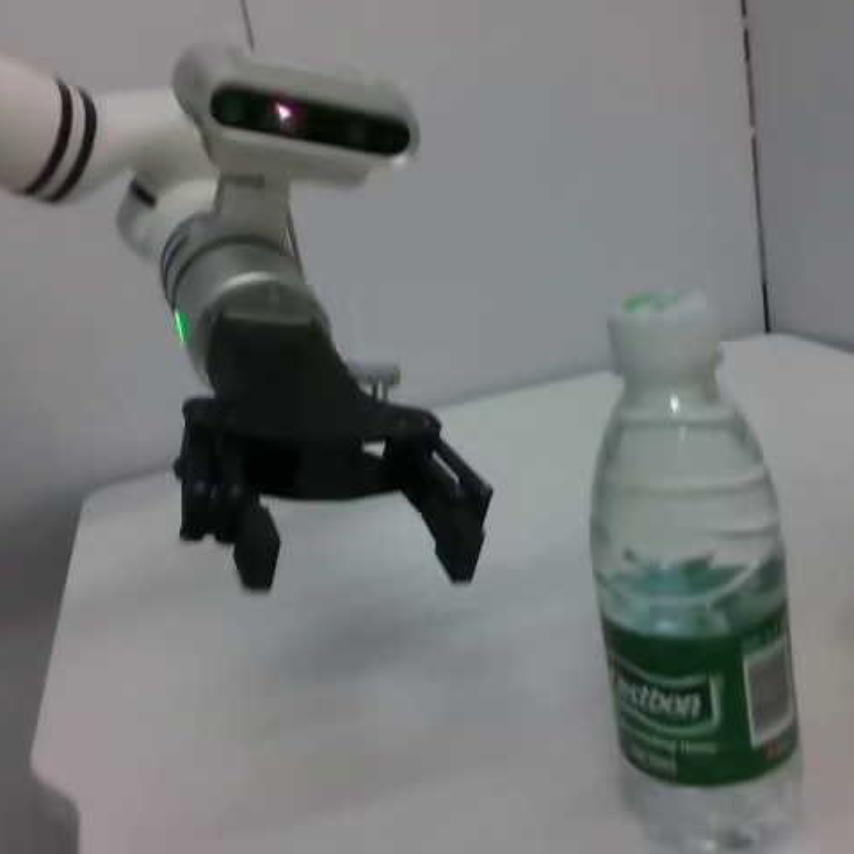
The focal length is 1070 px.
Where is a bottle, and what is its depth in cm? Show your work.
Location: (691, 588)
Edge pixels: (595, 584), (785, 567)
Span in pixels = sqrt((785 - 595)^2 + (584 - 567)^2) = 191 px
True span ≈ 5.7 cm
Depth = focal length * true span / span in pixels = 1070 * 5.7 / 191 = 31.9 cm
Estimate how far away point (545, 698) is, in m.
0.448
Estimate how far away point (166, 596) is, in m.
0.614
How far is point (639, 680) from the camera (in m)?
0.331
